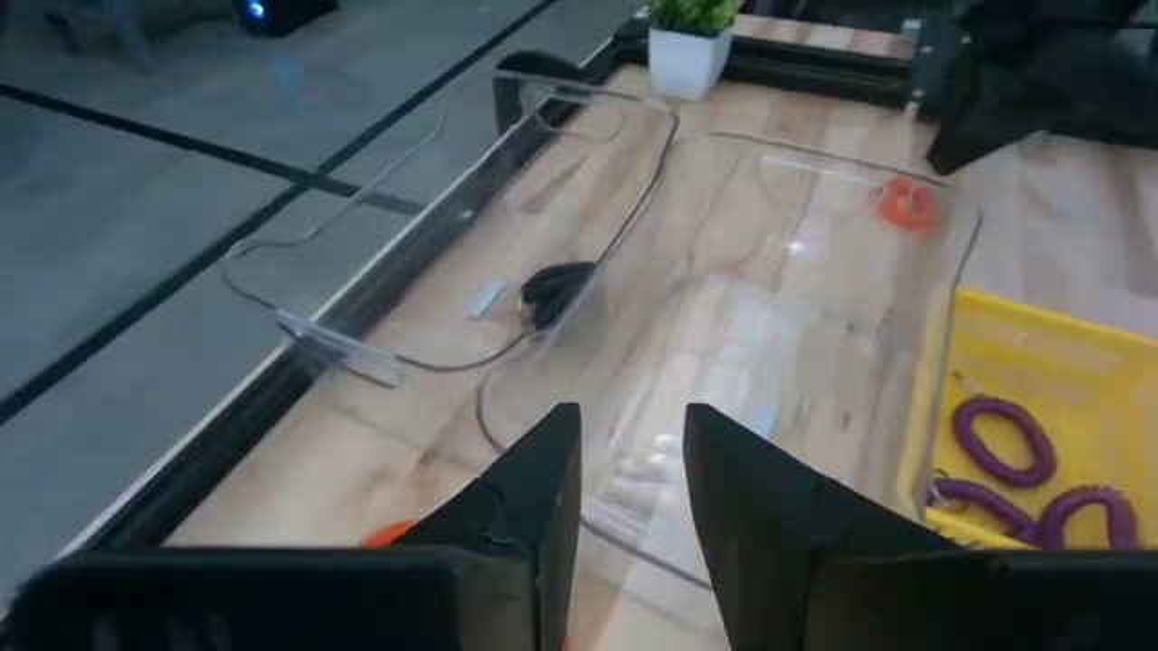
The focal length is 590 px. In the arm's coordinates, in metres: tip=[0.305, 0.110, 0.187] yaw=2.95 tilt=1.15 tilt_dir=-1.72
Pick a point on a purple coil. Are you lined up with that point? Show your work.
Purple coil: at (1026, 478)
Where the gripper would land if it went straight down: below the picture
Error right in the picture ≈ 0.203 m
Error up in the picture ≈ 0.098 m
Picture right, in the arm's axes = (cos(yaw), sin(yaw)) = (cos(2.95), sin(2.95)) = (-0.982, 0.190)
Picture up, in the arm's axes = (-sin(yaw), cos(yaw)) = (-0.190, -0.982)
Move = error right × picture right + error up × picture up = 0.203 × (-0.982, 0.190) + 0.098 × (-0.190, -0.982) = (-0.218, -0.058) m
Goal = tip + move = (0.305, 0.110) + (-0.218, -0.058) = (0.087, 0.052) m
Distance to move = √((-0.218)² + (-0.058)²) = 0.226 m
Lined up (within 0.02 m)? 0.226 ≥ 0.02, so no
